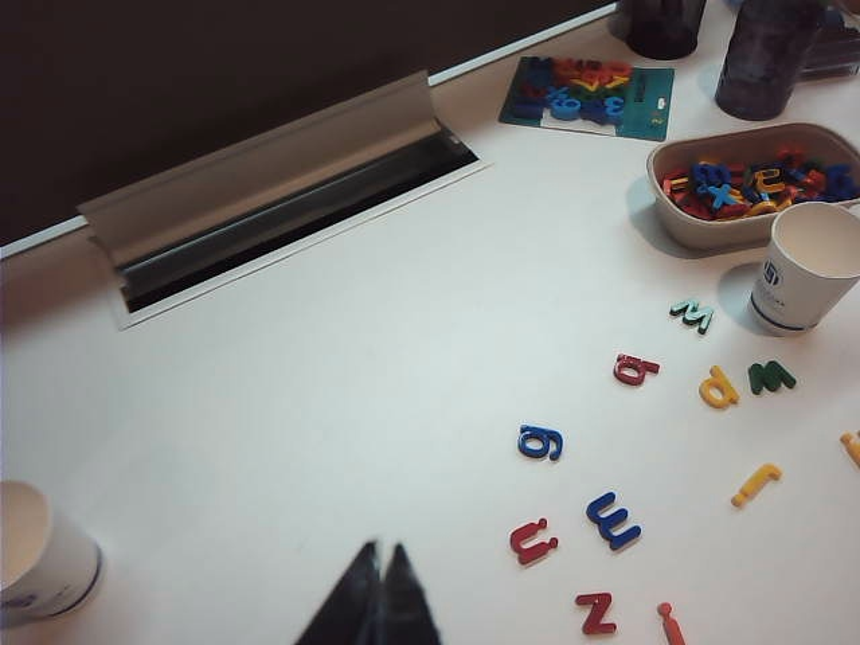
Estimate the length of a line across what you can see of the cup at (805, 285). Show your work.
Physical size ≈ 10.3 cm
Edge pixels: (790, 335), (830, 204)
Size in pixels = sqrt((830 - 790)^2 + (335 - 204)^2) = 137 px
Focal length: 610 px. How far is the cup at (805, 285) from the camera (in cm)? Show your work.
Depth = focal length * physical size / size in pixels = 610 * 10.3 / 137 = 45.9 cm
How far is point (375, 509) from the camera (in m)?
0.43
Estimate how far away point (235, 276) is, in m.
0.57
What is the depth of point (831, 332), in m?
0.49
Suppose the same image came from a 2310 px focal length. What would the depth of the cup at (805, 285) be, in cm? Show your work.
Depth = focal length * physical size / size in pixels = 2310 * 10.3 / 137 = 173.7 cm
